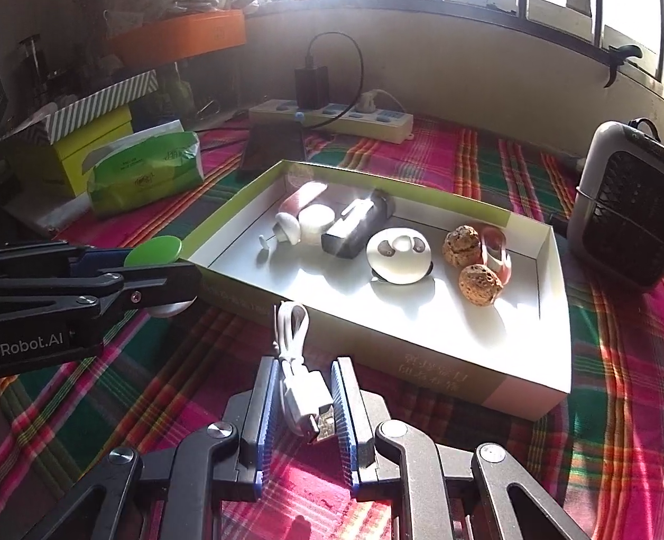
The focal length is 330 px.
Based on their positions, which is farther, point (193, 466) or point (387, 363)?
point (387, 363)

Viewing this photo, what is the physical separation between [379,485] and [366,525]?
77 mm

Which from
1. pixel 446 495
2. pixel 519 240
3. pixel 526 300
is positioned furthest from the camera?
pixel 519 240

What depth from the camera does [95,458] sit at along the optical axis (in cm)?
12.1

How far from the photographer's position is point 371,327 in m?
0.14

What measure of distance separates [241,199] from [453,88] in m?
0.43

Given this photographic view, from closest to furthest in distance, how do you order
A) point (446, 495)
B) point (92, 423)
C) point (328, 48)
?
point (446, 495) → point (92, 423) → point (328, 48)

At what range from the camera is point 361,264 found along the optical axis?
23.0 centimetres

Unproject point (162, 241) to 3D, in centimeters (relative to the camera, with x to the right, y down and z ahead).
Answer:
(-8.7, -1.6, 15.1)

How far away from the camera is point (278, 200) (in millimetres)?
293

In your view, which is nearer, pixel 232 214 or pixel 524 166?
pixel 232 214

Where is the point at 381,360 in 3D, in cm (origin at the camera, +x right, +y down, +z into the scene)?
(2.6, 4.5, 15.9)

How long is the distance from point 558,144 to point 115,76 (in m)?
0.79

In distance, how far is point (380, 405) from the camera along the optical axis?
90mm

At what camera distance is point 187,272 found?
0.458 ft

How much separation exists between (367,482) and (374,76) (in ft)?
1.94

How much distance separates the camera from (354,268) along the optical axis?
22.6cm

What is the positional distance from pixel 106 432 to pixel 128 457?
0.12 m

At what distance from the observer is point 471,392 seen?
145 millimetres

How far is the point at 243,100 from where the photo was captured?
0.61 m

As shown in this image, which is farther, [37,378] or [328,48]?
[328,48]

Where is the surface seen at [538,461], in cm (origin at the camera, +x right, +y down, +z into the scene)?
(11.2, 9.7, 12.3)

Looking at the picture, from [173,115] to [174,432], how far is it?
0.55 meters
